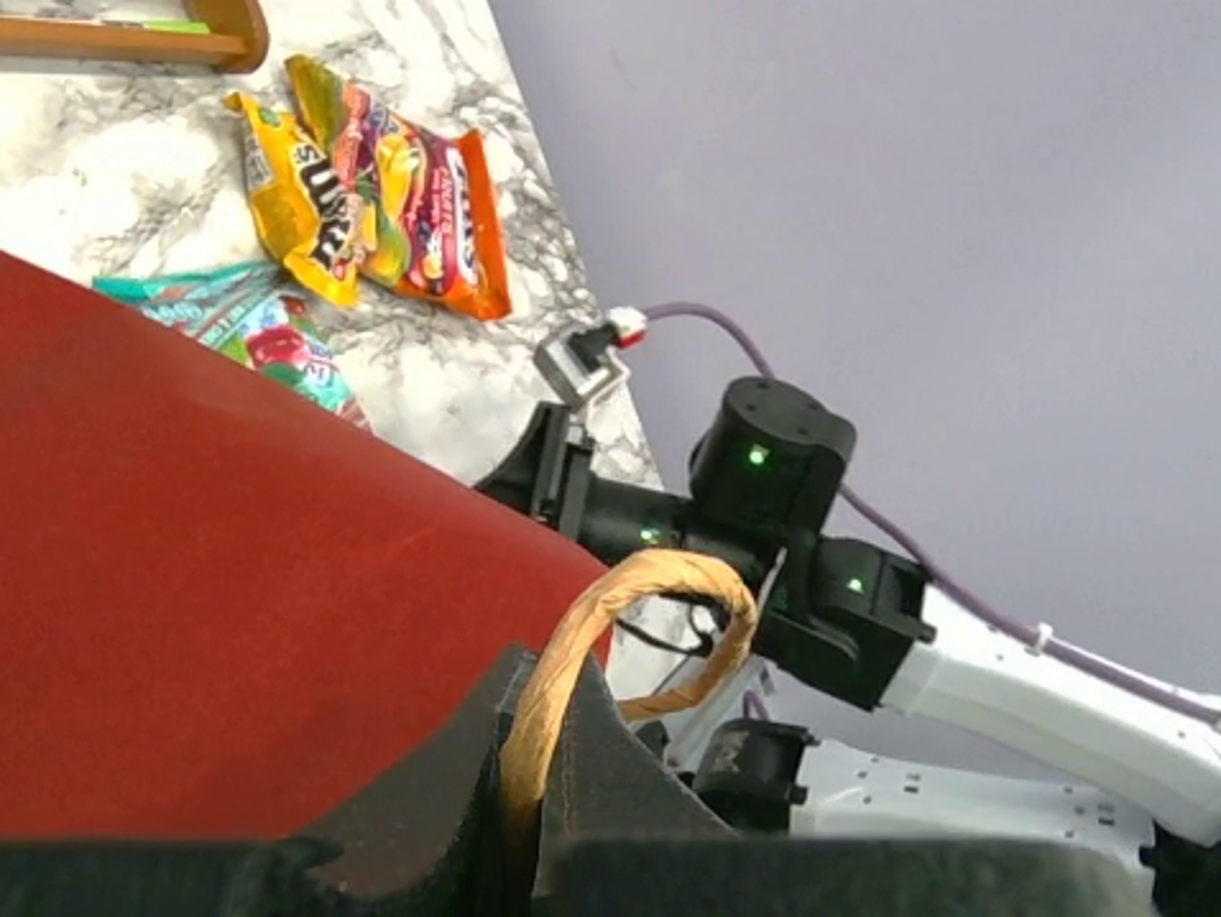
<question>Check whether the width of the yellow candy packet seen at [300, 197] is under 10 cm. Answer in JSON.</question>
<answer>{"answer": true}</answer>
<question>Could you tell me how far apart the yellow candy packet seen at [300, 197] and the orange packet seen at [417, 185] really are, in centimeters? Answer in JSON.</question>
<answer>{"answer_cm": 11.1}</answer>
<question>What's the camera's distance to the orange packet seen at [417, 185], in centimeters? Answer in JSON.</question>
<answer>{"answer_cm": 63.2}</answer>
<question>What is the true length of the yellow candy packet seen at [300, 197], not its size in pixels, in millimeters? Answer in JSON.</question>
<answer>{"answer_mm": 109}</answer>
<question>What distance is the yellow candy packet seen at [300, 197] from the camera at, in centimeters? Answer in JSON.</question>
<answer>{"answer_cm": 54.0}</answer>
